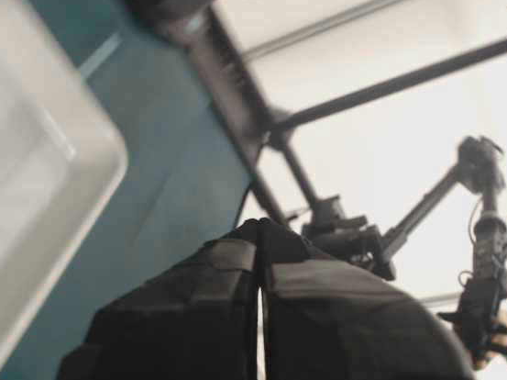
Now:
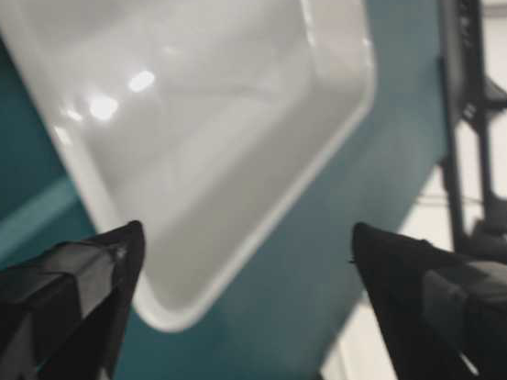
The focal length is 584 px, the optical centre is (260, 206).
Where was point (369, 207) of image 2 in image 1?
[181, 250]
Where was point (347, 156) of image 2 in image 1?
[139, 214]
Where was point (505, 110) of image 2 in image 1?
[295, 127]
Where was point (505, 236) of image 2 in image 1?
[336, 230]
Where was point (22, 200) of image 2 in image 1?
out of view
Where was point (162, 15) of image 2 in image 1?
out of view
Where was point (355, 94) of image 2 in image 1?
[115, 164]
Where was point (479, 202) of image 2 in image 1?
[307, 209]
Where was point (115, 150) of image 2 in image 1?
out of view
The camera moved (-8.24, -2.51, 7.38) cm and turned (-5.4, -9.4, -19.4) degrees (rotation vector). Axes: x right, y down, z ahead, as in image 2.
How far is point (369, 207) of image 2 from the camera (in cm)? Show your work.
Same point in image 1: (181, 250)
Lens distortion: small
With the camera's turn undone = (181, 250) rotated by (5.4, 9.4, 19.4) degrees = (275, 183)
Shift in x = 275 - 369 = -94 px
Pixels from centre = 275 - 260 = 15 px
Depth = (focal length * move right - pixels from centre * move ahead) / shift = (584 * (-8.24) - 15 * 7.38) / (-94) = (-4812.16 - 110.7) / (-94) = -4922.86 / (-94) = 52.4 cm
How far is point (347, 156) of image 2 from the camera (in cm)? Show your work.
Same point in image 1: (139, 214)
Lens distortion: small
With the camera's turn undone = (139, 214) rotated by (5.4, 9.4, 19.4) degrees = (248, 136)
Shift in x = 248 - 347 = -99 px
Pixels from centre = 248 - 260 = -12 px
Depth = (focal length * move right - pixels from centre * move ahead) / shift = (584 * (-8.24) - (-12) * 7.38) / (-99) = (-4812.16 - (-88.56)) / (-99) = -4723.6 / (-99) = 47.7 cm
